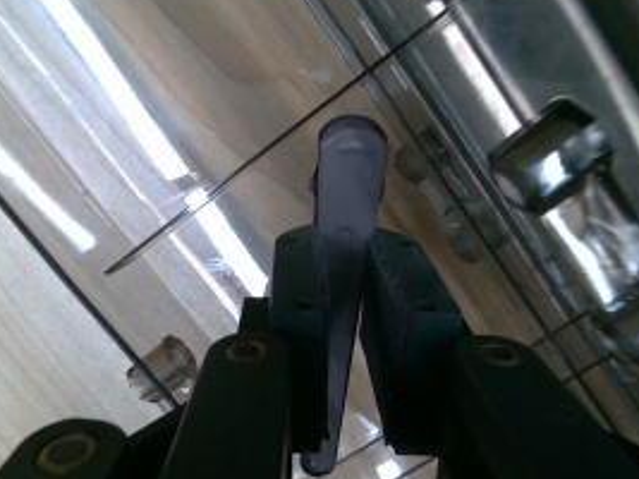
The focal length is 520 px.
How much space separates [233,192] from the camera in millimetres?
151

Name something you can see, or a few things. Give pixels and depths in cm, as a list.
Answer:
- slim translucent grey handle (345, 255): 9.6 cm

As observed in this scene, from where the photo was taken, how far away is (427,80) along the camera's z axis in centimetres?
14.9

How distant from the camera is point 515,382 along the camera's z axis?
65mm

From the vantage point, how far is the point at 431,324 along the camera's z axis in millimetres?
74

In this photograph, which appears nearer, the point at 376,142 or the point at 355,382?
the point at 376,142

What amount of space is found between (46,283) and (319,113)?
9.6 cm

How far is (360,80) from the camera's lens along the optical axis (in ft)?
0.49

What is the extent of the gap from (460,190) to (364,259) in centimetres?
6.9

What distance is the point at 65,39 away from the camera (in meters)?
0.14

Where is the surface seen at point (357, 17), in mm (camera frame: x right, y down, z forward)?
(10, -61, 145)

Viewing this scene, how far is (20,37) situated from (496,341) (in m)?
0.15

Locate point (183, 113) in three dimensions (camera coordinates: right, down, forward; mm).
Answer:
(-39, -36, 147)

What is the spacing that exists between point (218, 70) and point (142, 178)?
0.124ft

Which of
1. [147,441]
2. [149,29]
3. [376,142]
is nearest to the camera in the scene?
[147,441]

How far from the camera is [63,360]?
0.16 meters

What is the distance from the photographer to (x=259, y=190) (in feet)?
0.50

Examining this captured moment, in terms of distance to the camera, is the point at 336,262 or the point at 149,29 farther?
the point at 149,29
